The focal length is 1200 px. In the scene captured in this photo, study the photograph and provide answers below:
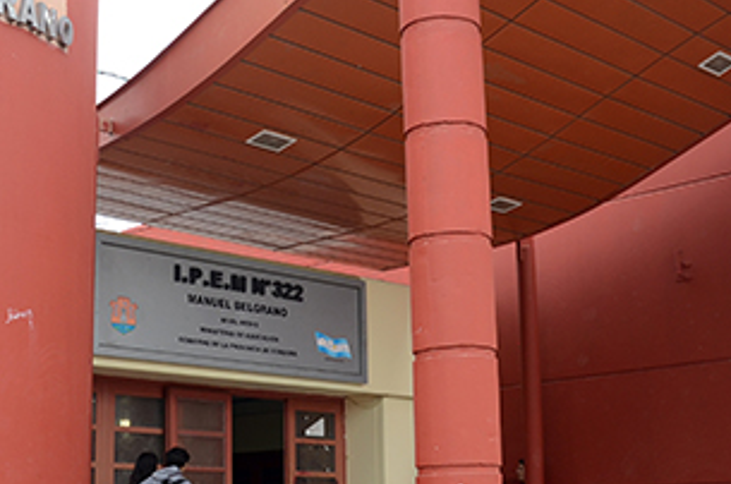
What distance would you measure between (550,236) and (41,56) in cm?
917

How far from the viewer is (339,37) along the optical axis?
35.1ft

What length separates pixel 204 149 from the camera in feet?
41.1

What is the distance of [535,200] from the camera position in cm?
1450

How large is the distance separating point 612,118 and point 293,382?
4.42 metres

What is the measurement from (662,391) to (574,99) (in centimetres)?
403

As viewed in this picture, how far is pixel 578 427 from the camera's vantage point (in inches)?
601

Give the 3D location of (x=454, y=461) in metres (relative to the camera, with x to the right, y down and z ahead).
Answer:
(0.50, 1.26, 6.93)

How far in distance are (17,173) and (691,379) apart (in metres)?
8.99

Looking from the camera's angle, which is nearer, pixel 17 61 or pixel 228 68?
pixel 17 61

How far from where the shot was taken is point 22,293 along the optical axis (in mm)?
7876

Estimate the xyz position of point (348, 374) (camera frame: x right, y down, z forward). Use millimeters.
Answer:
(-203, 1531, 13791)

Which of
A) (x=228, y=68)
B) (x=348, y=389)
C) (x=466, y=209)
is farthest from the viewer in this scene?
(x=348, y=389)

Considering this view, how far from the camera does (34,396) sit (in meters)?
7.82

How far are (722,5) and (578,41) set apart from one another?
4.24ft

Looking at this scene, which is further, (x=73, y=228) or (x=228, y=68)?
(x=228, y=68)

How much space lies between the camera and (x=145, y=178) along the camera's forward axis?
1327 centimetres

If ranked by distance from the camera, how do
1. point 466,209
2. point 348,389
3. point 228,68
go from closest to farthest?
point 466,209
point 228,68
point 348,389

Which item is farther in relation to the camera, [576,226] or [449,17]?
[576,226]

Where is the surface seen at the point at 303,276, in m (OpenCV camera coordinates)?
(-0.71, 0.39, 13.52)

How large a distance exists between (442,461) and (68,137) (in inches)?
141

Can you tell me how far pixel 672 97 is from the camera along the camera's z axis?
12.8m

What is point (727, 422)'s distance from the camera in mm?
13853
